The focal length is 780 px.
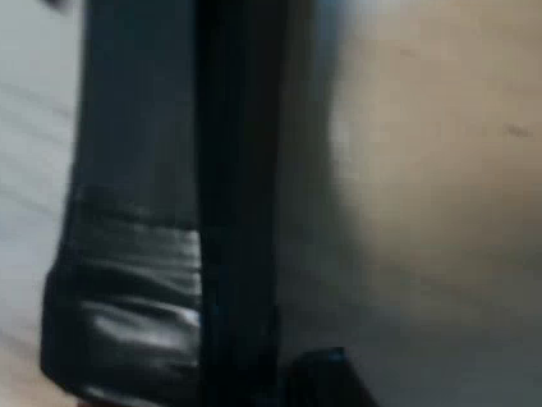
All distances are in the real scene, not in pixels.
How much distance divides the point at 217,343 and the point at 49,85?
0.051m

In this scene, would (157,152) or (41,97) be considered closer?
(157,152)

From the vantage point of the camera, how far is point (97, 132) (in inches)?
3.72

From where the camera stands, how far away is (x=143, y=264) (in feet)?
0.311

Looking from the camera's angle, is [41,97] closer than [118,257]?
No

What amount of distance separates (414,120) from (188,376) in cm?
4.6

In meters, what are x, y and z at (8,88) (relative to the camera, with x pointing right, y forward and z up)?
(-0.041, 0.124, 0.018)

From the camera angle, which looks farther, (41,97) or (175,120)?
(41,97)

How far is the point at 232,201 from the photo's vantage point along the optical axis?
96mm

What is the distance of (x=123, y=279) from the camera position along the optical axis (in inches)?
3.79

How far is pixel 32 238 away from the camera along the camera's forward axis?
0.130 metres

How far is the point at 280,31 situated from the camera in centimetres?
10.4

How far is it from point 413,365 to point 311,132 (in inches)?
1.52

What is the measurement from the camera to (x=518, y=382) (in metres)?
0.114

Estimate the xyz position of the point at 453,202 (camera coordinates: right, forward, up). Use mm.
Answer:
(26, 109, 0)

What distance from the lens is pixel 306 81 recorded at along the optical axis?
11.0 centimetres
